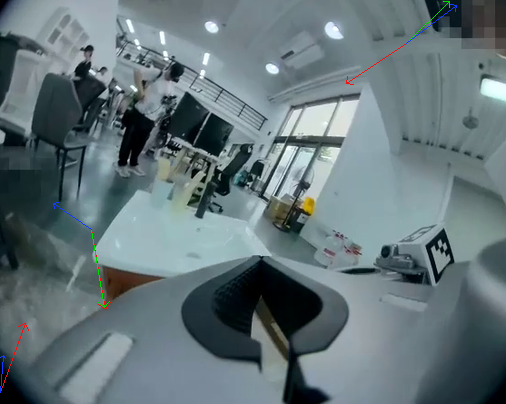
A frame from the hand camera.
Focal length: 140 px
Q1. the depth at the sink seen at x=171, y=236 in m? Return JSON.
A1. {"result_m": 0.41}

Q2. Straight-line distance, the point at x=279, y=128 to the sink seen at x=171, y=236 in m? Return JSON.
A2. {"result_m": 5.93}

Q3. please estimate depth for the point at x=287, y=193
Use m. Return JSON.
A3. {"result_m": 4.24}

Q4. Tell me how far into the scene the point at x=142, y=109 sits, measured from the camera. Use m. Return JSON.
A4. {"result_m": 1.21}

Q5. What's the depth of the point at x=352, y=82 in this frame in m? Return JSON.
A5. {"result_m": 2.55}

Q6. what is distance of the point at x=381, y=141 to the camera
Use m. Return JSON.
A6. {"result_m": 2.00}

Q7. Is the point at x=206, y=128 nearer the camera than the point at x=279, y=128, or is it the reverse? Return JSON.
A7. {"result": "point at x=206, y=128"}

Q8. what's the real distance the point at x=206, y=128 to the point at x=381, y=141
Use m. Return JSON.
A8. {"result_m": 3.23}

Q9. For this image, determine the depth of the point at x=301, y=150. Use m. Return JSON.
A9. {"result_m": 4.17}

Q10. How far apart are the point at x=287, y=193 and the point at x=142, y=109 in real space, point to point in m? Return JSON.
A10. {"result_m": 3.97}

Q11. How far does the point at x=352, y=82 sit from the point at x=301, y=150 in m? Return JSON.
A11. {"result_m": 2.66}

